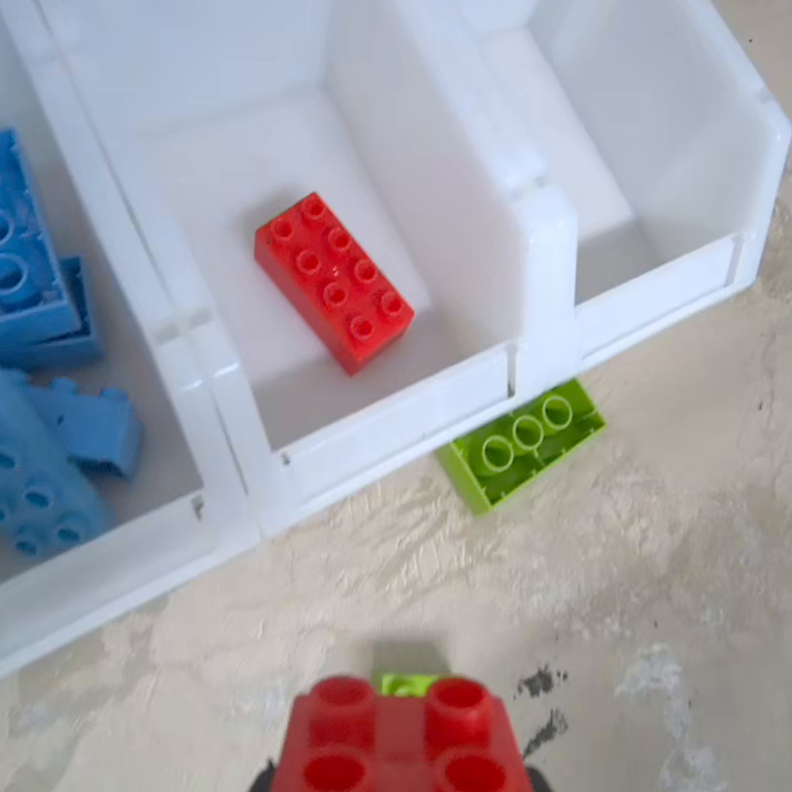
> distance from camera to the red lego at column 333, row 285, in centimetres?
24.7
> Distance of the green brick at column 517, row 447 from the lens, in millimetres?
257
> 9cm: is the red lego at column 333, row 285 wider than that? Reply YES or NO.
NO
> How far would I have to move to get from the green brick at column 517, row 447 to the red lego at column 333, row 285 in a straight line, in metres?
0.094
